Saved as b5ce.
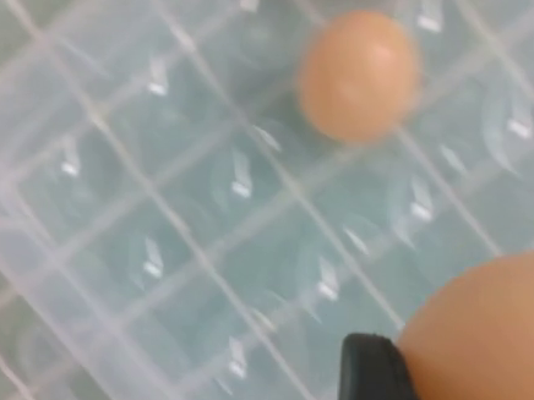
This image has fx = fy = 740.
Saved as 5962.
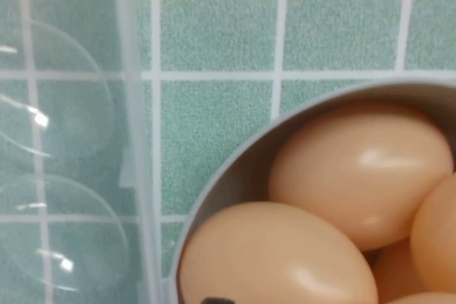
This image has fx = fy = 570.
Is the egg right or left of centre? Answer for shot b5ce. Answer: Right
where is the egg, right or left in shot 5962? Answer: Right
